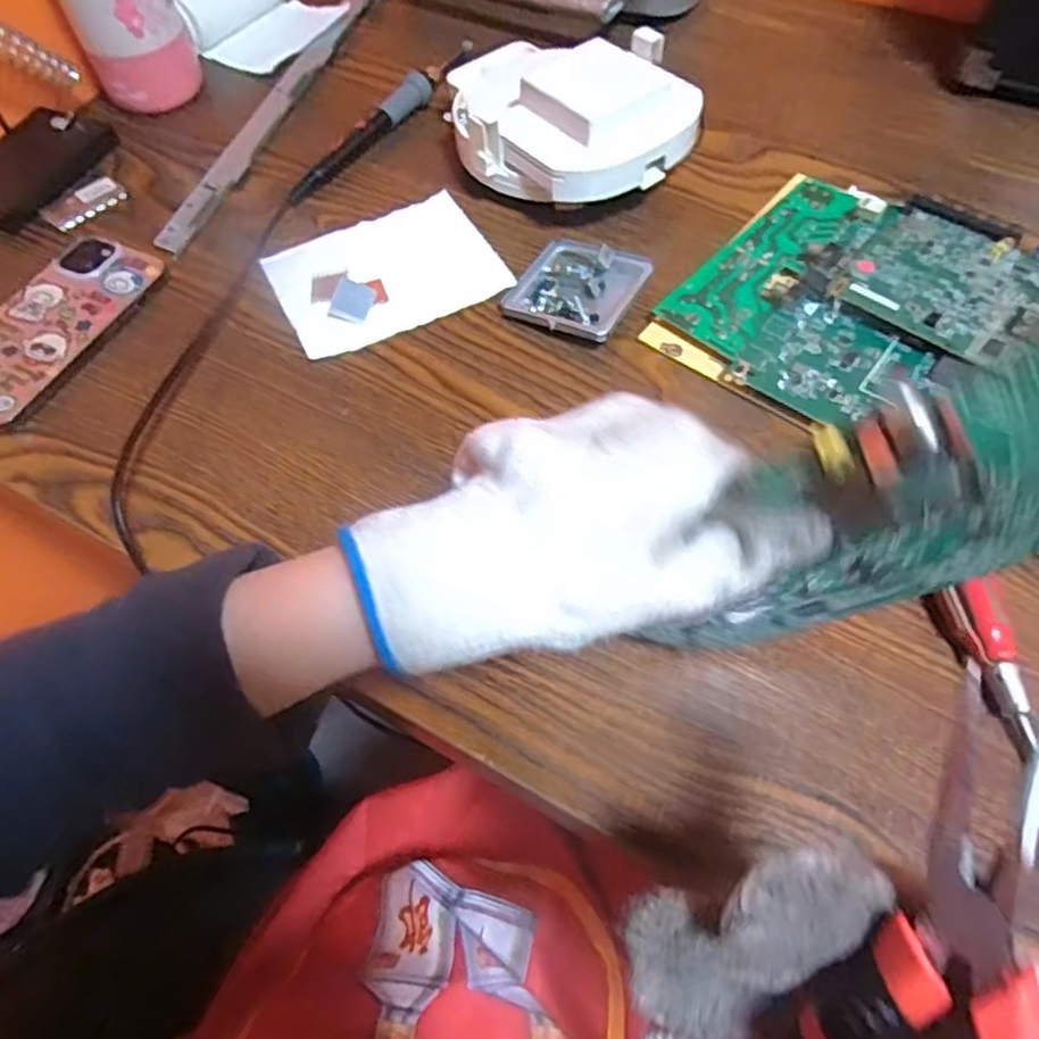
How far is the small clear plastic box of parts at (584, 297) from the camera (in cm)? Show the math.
Edge pixels: (500, 311), (651, 264)
Actual span across the line of sight ≈ 9.1 cm
Span in pixels = sqrt((651 - 500)^2 + (311 - 264)^2) = 158 px
Focal length ≈ 720 px
Depth = focal length * actual span / span in pixels = 720 * 9.1 / 158 = 41.5 cm
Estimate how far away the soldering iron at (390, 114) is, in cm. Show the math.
Edge pixels: (298, 204), (468, 41)
Actual span across the line of sight ≈ 16.3 cm
Span in pixels = sqrt((468 - 298)^2 + (204 - 41)^2) = 236 px
Depth = focal length * actual span / span in pixels = 720 * 16.3 / 236 = 49.7 cm
